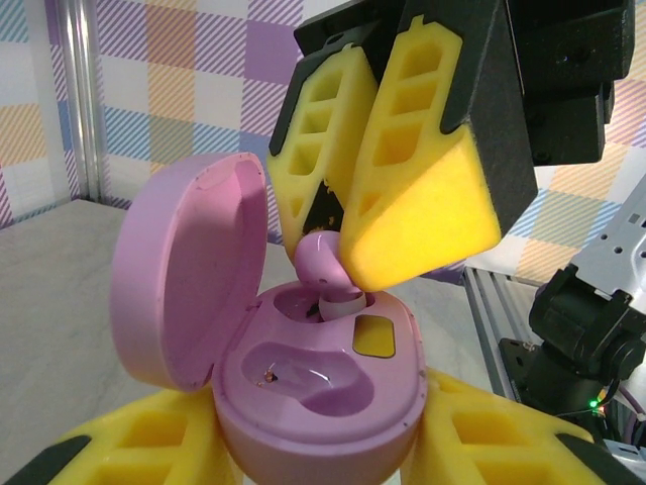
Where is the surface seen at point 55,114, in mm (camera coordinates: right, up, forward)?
(-456, 224, 682)

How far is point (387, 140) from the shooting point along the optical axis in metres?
0.09

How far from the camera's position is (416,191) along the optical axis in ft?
0.26

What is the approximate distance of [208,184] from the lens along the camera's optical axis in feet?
0.27

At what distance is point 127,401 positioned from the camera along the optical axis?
35.2 centimetres

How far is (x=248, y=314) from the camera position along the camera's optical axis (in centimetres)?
9.2

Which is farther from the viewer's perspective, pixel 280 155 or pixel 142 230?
pixel 280 155

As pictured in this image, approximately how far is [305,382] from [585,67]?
0.11 metres

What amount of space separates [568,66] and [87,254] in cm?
61.0

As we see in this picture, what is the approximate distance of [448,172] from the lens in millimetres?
79

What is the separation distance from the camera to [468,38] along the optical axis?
0.08 meters

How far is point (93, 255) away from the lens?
56.4 cm

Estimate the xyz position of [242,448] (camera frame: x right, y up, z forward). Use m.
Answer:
(-0.013, -0.035, 0.068)

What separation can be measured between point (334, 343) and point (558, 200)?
2.268 ft

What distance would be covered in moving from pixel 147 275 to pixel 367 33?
94 millimetres

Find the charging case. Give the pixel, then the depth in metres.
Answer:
(404,354), 0.081 metres

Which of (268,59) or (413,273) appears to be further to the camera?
(268,59)
